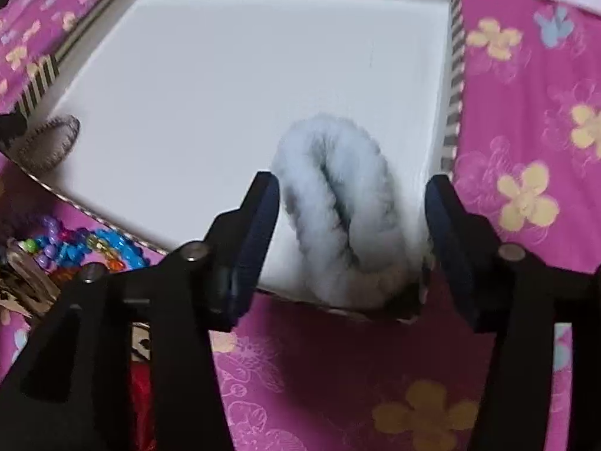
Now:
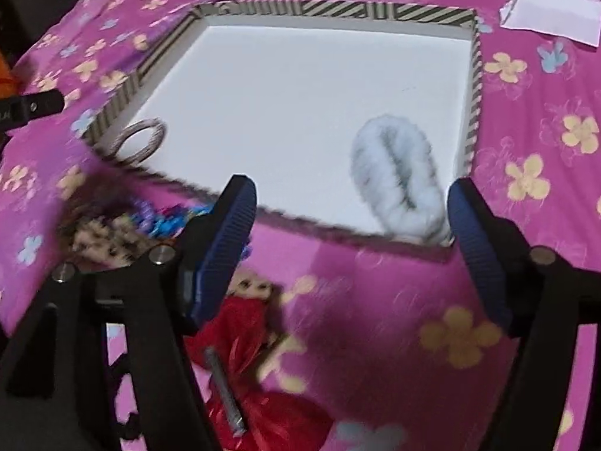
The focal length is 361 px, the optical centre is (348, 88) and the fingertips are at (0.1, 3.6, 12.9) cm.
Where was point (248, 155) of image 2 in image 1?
[167, 162]
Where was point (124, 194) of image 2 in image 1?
[35, 210]
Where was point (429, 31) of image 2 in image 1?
out of view
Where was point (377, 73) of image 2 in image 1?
[326, 47]
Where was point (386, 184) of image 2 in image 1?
[318, 225]
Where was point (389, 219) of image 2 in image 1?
[321, 279]
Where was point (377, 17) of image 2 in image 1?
out of view
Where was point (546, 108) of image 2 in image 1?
[550, 94]
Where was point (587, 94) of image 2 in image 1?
out of view
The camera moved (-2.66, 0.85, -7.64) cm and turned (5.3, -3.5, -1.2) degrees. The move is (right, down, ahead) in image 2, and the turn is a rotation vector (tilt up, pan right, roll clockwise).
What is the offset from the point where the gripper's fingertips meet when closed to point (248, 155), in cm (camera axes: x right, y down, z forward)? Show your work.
In image 1: (167, 162)
Lens distortion: too large to triangulate
Estimated depth ≈ 28.1 cm
Right of the camera ≈ -8.1 cm
Down from the camera ≈ 5.4 cm
Offset = (right, down, depth) − fingertips = (-8.1, 5.4, 28.1) − (0.1, 3.6, 12.9) = (-8.2, 1.8, 15.2) cm
Between the fingers? no
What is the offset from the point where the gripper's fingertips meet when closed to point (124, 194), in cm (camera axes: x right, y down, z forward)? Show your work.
In image 1: (35, 210)
Lens distortion: too large to triangulate
Estimated depth ≈ 26.5 cm
Right of the camera ≈ -19.9 cm
Down from the camera ≈ 9.4 cm
Offset = (right, down, depth) − fingertips = (-19.9, 9.4, 26.5) − (0.1, 3.6, 12.9) = (-20.0, 5.8, 13.6) cm
Between the fingers? no
